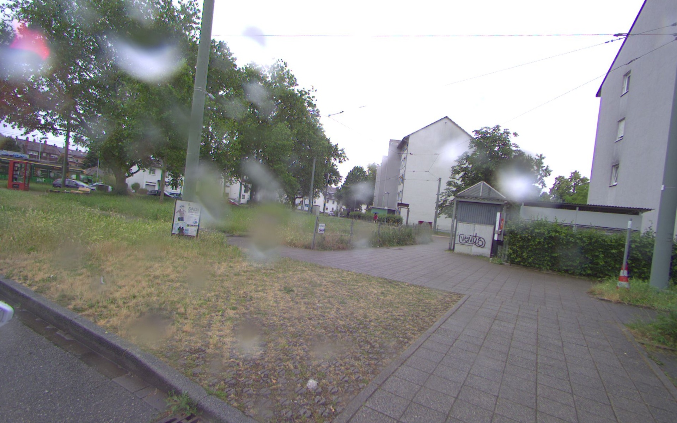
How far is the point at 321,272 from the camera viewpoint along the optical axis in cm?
798

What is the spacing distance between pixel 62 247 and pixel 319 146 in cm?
3798

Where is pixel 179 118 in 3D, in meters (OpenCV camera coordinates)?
(-10.33, -6.35, 22.42)

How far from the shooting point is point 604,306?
725 centimetres

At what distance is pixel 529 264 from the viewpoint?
1218 centimetres

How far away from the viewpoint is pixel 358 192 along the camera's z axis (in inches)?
2920

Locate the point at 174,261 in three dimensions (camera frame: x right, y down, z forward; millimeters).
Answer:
(-3424, 795, 7179)

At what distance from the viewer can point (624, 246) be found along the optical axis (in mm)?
10925

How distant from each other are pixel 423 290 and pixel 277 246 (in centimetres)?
591

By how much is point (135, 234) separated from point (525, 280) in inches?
409

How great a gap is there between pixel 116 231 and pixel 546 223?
12.9 meters

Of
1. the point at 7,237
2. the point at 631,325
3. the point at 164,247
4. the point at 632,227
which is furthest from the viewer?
the point at 632,227

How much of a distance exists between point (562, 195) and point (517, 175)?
4160 cm

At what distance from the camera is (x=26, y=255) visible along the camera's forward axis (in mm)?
6048

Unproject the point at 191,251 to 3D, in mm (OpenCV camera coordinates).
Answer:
(-3452, 675, 8115)

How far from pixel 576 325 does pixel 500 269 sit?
19.1 ft

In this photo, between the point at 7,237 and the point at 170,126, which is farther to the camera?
the point at 170,126

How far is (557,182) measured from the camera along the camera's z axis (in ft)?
237

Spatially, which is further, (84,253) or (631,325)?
(84,253)

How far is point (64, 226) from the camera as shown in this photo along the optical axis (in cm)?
720

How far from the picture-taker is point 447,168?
54428mm

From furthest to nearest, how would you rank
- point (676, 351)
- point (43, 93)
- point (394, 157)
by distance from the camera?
point (394, 157)
point (43, 93)
point (676, 351)
